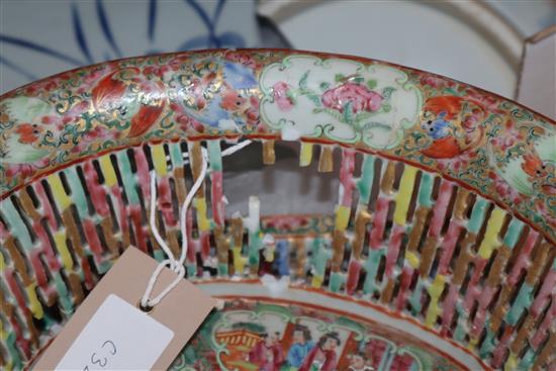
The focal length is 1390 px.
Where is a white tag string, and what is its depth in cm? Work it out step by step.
Location: (183, 227)
Edge pixels: (145, 306), (205, 149)
Apparent size = √((205 − 145)² + (306 − 149)²) = 168 px
True size ≈ 6.2 cm
Distance = focal length × true size ÷ apparent size = 1390 × 6.2 ÷ 168 = 51.3 cm
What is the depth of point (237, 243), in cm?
53.8
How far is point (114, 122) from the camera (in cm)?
49.5
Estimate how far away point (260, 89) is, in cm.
49.8
